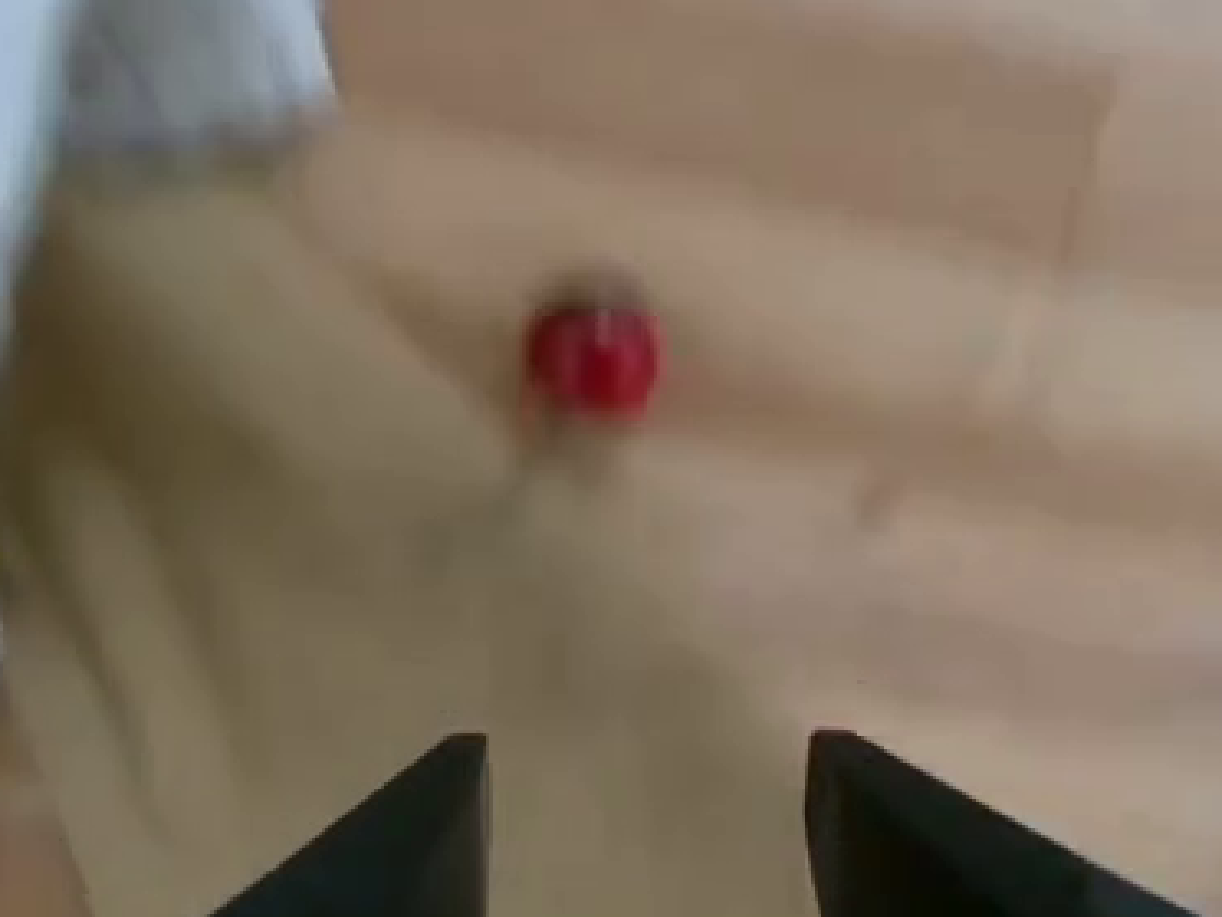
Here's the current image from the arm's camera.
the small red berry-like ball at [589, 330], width 0.023 m
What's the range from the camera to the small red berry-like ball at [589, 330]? 0.184 m
